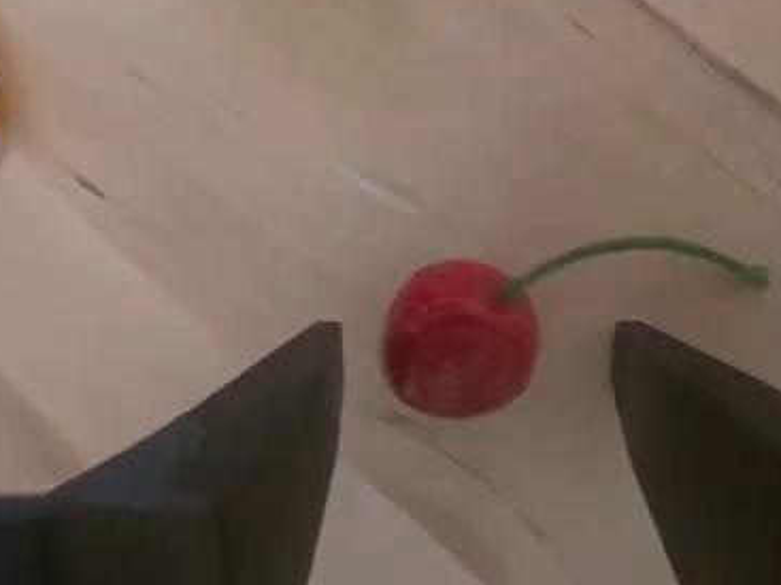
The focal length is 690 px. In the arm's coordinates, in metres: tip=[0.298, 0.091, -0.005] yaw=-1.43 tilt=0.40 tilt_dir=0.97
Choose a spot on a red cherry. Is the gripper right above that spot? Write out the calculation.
Red cherry: pixel (462, 337)
Spot straight below the gripper: (489, 343)
Offset right in the picture ~ -0.002 m
Offset up in the picture ~ 0.002 m
Picture right, in the arm's axes = (cos(yaw), sin(yaw)) = (cos(-1.43), sin(-1.43)) = (0.140, -0.990)
Picture up, in the arm's axes = (-sin(yaw), cos(yaw)) = (0.990, 0.140)
Move = offset right * picture right + offset up * picture up = -0.002 * (0.140, -0.990) + 0.002 * (0.990, 0.140) = (0.002, 0.002) m
Goal = tip + move = (0.298, 0.091) + (0.002, 0.002) = (0.300, 0.093) m
Distance to move = sqrt(0.002**2 + 0.002**2) = 0.003 m
Lined up (within 0.02 m)? 0.003 < 0.02, so yes
